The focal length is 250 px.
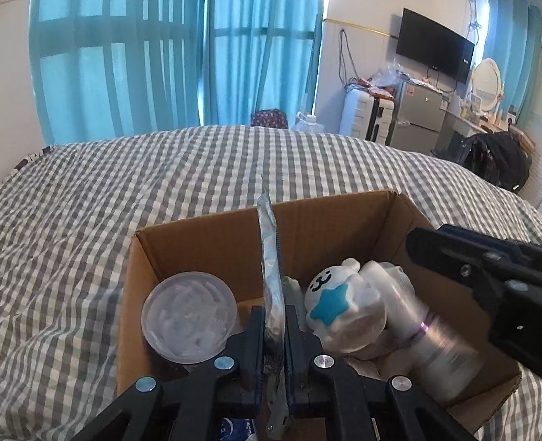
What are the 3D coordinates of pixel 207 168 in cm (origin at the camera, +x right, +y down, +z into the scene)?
(-9.5, -8.0, 36.9)

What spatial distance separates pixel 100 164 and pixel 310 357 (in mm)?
485

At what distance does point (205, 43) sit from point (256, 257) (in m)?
2.051

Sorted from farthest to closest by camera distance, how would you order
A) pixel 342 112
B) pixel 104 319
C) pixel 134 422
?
pixel 342 112
pixel 104 319
pixel 134 422

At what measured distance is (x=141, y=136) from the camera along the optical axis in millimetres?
482

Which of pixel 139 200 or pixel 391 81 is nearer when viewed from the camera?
pixel 139 200

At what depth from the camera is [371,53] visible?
61.50 inches

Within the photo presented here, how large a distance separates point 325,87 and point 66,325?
6.901 feet

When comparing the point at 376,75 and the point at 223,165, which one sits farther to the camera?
the point at 376,75

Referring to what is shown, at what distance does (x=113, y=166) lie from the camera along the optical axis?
0.388 m

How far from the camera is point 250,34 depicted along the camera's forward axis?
1.624 metres

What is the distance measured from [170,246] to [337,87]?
2043 mm

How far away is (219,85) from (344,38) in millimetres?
1066

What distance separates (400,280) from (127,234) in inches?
10.90

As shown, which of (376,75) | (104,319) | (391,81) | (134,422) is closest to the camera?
(134,422)

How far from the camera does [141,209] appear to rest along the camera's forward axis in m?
0.289

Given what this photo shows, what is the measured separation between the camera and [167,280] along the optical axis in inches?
5.81

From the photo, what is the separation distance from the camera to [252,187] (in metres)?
0.340

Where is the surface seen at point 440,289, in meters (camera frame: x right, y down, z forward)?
(0.128, 0.048, 0.155)

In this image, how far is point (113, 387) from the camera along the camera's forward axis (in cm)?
13.8

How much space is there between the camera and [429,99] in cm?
139.9

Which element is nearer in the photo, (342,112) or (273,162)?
(273,162)

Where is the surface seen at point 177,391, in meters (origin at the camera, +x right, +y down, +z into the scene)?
(-0.029, 0.052, 0.061)
